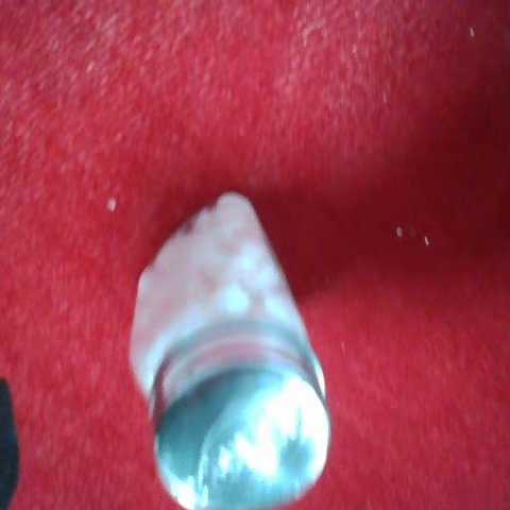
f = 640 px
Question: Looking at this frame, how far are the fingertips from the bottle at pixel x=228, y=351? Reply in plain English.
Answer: 1.7 cm from the fingertips.

